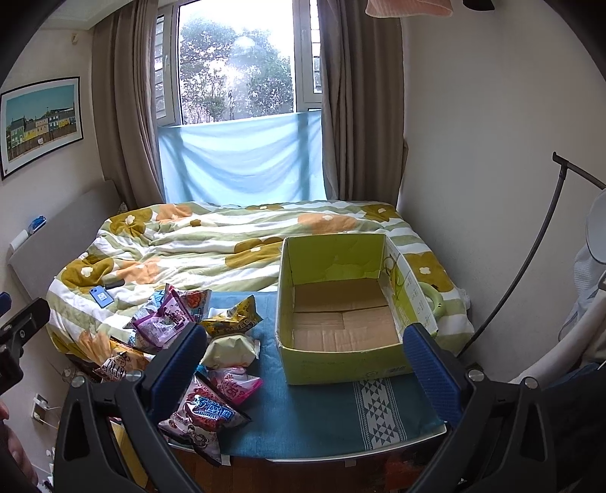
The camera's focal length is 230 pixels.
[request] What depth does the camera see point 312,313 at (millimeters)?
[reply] That's 484mm.
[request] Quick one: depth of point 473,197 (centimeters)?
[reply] I'd say 73.3cm.
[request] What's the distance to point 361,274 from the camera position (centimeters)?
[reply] 56.0cm, roughly.
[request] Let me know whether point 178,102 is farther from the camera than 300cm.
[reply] No.
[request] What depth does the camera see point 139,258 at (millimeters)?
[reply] Close to 982mm.
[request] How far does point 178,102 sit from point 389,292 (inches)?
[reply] Around 68.0in, point to point.
